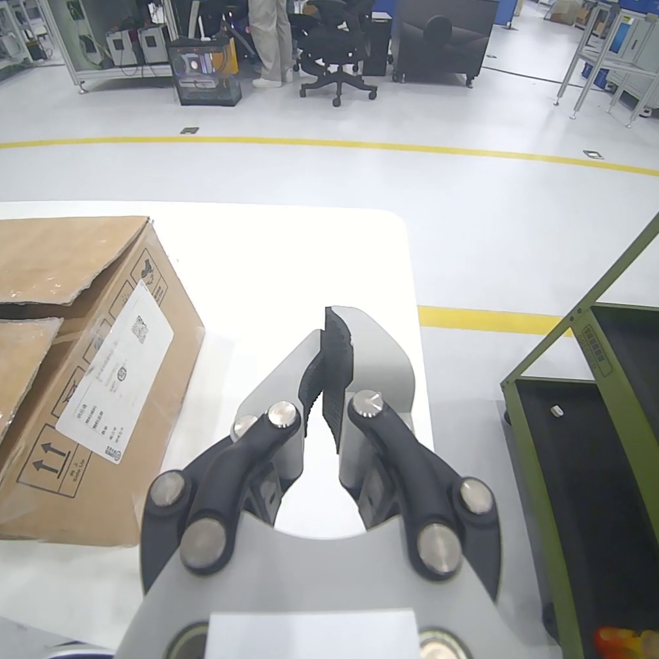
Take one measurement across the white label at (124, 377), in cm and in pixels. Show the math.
Actual span: about 12.3 cm
Endpoints: (85, 447), (161, 313)
Span in pixels = sqrt((161 - 85)^2 + (447 - 313)^2) = 154 px
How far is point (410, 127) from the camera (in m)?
2.132
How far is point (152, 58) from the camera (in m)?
2.529
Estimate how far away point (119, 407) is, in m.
0.233
